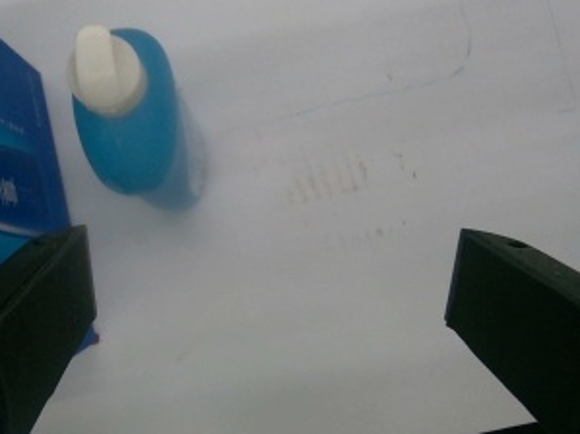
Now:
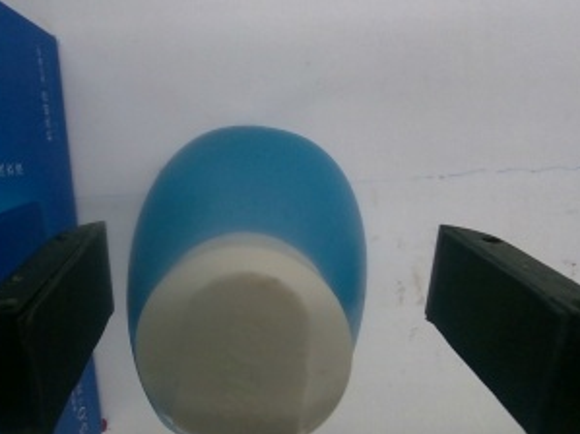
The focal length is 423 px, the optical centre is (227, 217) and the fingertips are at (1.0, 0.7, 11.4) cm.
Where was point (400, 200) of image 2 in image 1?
[275, 131]
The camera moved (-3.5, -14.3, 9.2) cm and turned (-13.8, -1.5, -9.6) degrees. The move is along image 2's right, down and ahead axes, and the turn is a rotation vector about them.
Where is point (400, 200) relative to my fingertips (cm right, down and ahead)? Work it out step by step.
Match in image 1: (275, 131)
Lens distortion: small
Without the rotation = (275, 131) rotated by (13.8, 1.5, 9.6) degrees = (315, 28)
Parallax in y = 28 - 200 = -172 px
Pixels from centre = 28 - 217 = -189 px
Depth = (focal length * move down - pixels from centre * move ahead) / parallax = (423 * (-14.3) - (-189) * 9.2) / (-172) = (-6048.9 - (-1738.8)) / (-172) = -4310.1 / (-172) = 25.1 cm
Right of the camera = (x - centre x) * depth / focal length = (400 - 227) * 25.1 / 423 = 10.3 cm
Down from the camera = (y - centre y) * depth / focal length = (200 - 217) * 25.1 / 423 = -1.0 cm
From the fingertips = (right, down, depth) - fingertips = (10.3, -1.0, 25.1) - (1.0, 0.7, 11.4) = (9.3, -1.7, 13.7) cm
If I closed now, would that point be between the fingertips? no
